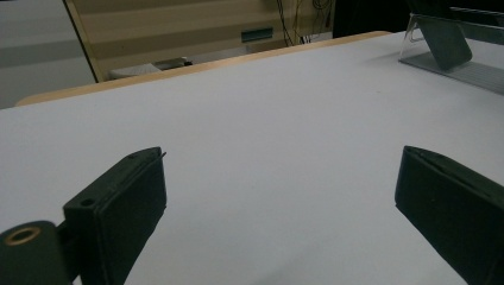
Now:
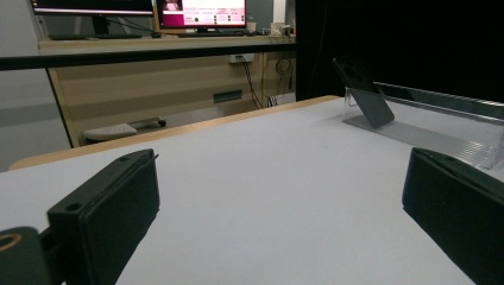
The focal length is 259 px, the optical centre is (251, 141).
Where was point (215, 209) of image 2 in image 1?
[236, 164]
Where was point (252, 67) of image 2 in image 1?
[286, 0]
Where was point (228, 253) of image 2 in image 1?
[249, 224]
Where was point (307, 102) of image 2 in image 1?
[351, 38]
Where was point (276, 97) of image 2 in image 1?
[310, 37]
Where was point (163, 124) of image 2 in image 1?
[188, 64]
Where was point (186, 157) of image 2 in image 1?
[204, 98]
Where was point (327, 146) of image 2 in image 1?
[378, 91]
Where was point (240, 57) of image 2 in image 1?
out of view
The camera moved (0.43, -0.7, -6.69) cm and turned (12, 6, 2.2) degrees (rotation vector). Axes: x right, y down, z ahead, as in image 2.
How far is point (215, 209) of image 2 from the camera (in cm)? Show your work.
Same point in image 1: (236, 164)
Lens distortion: small
Without the rotation = (236, 164) rotated by (-12, -6, -2.2) degrees = (209, 222)
Parallax in y = 222 - 209 = 13 px
Pixels from centre = 222 - 141 = 81 px
Depth = (focal length * move down - pixels from centre * move ahead) / parallax = (259 * (-0.7) - 81 * (-6.69)) / 13 = (-181.3 - (-541.89)) / 13 = 360.59 / 13 = 27.7 cm
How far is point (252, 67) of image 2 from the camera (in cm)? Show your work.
Same point in image 1: (286, 0)
Lens distortion: small
Without the rotation = (286, 0) rotated by (-12, -6, -2.2) degrees = (253, 64)
Parallax in y = 64 - 67 = -3 px, too small to triangulate
Estimated depth ≈ 172.7 cm
